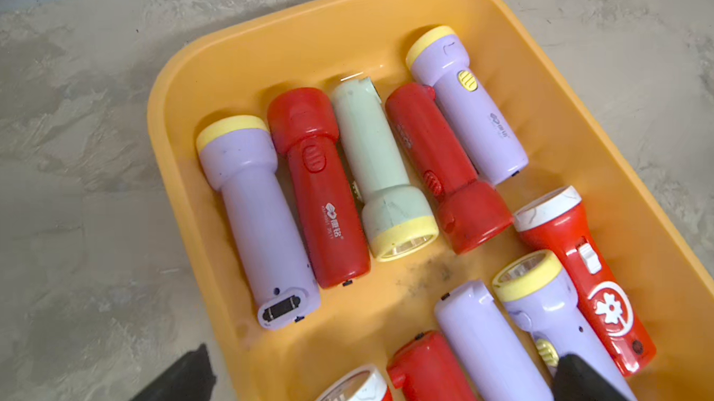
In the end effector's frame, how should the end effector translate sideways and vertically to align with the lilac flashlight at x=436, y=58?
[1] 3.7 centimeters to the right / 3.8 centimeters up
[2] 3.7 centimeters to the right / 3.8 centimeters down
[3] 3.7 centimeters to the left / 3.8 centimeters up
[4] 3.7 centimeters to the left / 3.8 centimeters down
[1]
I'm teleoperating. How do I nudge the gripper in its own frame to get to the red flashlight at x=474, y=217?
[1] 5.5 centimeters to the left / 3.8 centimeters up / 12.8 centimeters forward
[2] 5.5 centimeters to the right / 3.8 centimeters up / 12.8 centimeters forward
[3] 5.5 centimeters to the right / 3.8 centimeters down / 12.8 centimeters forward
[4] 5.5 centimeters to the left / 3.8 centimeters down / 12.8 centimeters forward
[3]
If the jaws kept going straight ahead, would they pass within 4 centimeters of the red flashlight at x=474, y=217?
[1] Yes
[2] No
[2]
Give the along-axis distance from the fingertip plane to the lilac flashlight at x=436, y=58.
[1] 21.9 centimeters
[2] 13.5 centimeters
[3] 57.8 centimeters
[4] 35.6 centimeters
[1]
